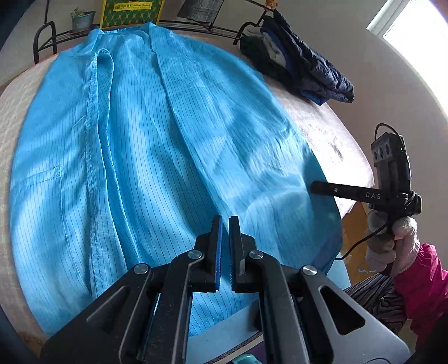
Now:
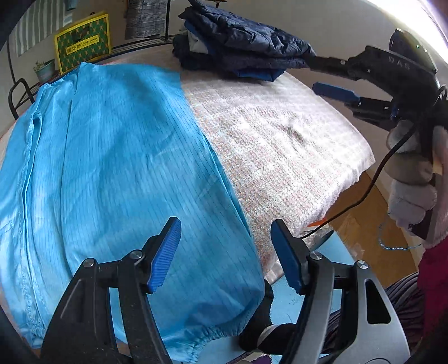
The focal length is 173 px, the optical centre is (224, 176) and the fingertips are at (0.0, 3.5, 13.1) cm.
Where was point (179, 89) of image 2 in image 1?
[271, 91]
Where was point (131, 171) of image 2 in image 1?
[269, 148]
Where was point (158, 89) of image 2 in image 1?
[260, 85]
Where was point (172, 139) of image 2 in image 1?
[290, 133]
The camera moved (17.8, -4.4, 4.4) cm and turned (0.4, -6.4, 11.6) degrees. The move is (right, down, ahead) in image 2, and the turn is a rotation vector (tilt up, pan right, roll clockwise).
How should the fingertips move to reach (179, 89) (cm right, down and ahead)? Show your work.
Same point in image 1: (271, 91)
Lens distortion: too large to triangulate
Estimated depth ≈ 27.6 cm
Right of the camera ≈ -8.0 cm
Down from the camera ≈ -15.7 cm
From the fingertips = (right, down, depth) - fingertips = (-8.0, -15.7, 27.6) - (0.0, 3.5, 13.1) = (-8.0, -19.2, 14.5) cm
Between the fingers? no
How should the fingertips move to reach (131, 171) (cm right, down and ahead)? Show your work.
Same point in image 1: (269, 148)
Lens distortion: too large to triangulate
Estimated depth ≈ 17.3 cm
Right of the camera ≈ -10.4 cm
Down from the camera ≈ -0.6 cm
From the fingertips = (right, down, depth) - fingertips = (-10.4, -0.6, 17.3) - (0.0, 3.5, 13.1) = (-10.4, -4.1, 4.2) cm
Between the fingers? no
